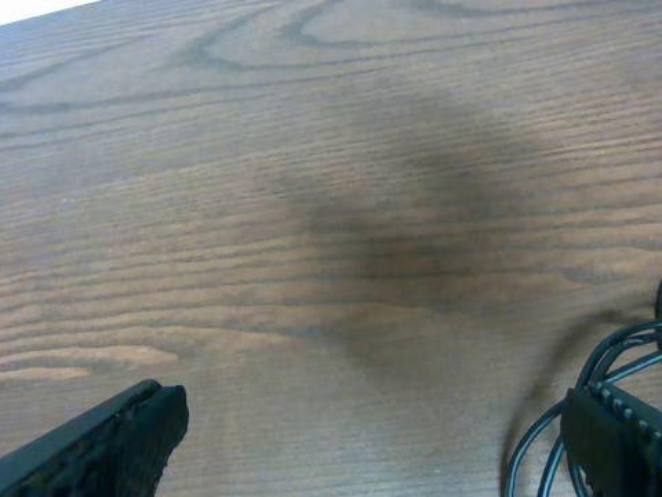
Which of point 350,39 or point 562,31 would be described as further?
point 350,39

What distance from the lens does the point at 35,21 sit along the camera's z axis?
0.453m

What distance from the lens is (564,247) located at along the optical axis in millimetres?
254

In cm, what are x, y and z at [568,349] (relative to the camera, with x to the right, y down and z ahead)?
(13.1, 5.6, 23.4)

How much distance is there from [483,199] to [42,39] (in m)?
0.430

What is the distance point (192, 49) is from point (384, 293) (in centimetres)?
27.3

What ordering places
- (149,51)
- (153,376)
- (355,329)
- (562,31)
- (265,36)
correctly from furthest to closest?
(149,51)
(265,36)
(562,31)
(153,376)
(355,329)

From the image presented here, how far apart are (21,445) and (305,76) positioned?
311 mm

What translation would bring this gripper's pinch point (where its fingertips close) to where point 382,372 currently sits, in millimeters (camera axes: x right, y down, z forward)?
(21, 37, 160)

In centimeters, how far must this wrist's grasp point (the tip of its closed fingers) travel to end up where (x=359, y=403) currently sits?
16.6

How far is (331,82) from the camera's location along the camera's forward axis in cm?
34.2

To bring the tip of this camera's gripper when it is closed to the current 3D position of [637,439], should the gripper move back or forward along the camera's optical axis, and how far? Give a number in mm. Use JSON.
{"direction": "back", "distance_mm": 22}

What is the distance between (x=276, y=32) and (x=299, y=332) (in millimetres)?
251

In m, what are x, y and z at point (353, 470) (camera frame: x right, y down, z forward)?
(0.013, 0.119, 0.240)

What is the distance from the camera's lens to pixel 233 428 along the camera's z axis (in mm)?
265

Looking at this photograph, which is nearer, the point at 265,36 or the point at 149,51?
the point at 265,36

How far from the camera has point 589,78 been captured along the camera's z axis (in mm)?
290

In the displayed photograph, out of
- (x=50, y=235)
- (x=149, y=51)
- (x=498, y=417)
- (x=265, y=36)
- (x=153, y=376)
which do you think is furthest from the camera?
(x=149, y=51)

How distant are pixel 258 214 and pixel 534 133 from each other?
0.636ft

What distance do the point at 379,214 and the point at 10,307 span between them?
267 millimetres

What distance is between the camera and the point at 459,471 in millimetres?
227

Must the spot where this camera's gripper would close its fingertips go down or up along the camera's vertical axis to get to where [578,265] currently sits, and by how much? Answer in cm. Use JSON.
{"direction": "up", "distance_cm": 2.4}

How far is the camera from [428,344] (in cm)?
25.4

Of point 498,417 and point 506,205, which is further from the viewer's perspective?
point 506,205

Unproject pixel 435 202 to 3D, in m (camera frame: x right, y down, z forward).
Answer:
(0.068, -0.030, 0.285)

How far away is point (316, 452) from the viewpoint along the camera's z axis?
0.248 meters

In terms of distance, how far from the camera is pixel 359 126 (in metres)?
0.321
